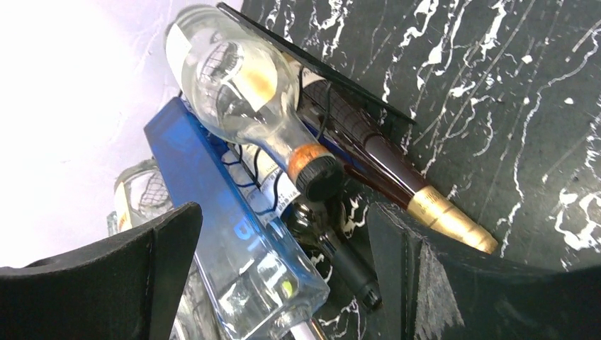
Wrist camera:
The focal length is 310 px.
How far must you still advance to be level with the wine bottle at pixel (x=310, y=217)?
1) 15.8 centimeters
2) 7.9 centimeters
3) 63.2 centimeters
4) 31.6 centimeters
2) 7.9 centimeters
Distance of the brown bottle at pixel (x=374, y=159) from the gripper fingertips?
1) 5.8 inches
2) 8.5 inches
1) 5.8 inches
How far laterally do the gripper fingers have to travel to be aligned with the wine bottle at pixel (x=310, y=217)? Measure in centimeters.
1.8 centimeters right
